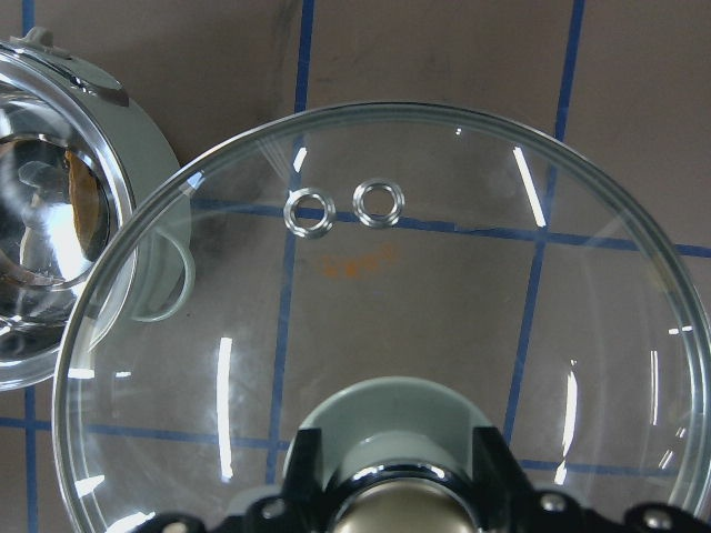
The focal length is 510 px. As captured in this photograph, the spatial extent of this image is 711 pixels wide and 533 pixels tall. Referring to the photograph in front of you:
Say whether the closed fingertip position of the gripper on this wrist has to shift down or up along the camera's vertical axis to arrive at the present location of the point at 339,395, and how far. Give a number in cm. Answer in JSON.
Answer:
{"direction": "up", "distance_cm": 1.9}

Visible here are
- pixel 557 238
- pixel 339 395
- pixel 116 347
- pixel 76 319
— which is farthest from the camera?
pixel 557 238

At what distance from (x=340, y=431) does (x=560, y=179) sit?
0.420 ft

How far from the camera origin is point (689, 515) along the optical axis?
0.103 m

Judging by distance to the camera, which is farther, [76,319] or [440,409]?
[76,319]

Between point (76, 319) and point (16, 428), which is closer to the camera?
point (76, 319)

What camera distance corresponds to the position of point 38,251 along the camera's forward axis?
0.434 metres

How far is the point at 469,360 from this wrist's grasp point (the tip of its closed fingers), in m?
0.344

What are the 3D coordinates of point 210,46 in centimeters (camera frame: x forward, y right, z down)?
(45.2, -13.4, -19.2)

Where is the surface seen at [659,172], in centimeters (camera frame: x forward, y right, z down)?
(47.7, 27.7, -8.5)

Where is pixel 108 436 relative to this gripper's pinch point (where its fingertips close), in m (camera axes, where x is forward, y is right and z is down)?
(0.041, -0.110, 0.008)

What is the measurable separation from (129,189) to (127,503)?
0.685 feet

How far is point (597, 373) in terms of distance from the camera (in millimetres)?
414

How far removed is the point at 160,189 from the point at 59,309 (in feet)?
1.024

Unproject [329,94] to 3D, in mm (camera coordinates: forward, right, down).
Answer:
(461, -30, -151)

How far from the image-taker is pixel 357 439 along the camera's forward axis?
14.6cm

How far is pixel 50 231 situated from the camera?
1.416 ft

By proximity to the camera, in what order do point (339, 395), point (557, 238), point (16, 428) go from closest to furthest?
point (339, 395) < point (557, 238) < point (16, 428)

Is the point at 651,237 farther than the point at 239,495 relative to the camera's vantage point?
No

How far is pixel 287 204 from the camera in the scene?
22.0cm

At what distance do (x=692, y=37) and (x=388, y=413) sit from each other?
0.486m

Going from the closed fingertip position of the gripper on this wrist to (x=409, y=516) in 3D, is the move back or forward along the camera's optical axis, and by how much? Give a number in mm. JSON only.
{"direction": "back", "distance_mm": 36}

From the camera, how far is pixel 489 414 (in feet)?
1.645

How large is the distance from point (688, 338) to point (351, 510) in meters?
0.149

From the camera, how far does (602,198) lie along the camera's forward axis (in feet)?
0.652

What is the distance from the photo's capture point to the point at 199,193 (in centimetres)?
19.1

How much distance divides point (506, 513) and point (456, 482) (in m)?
0.015
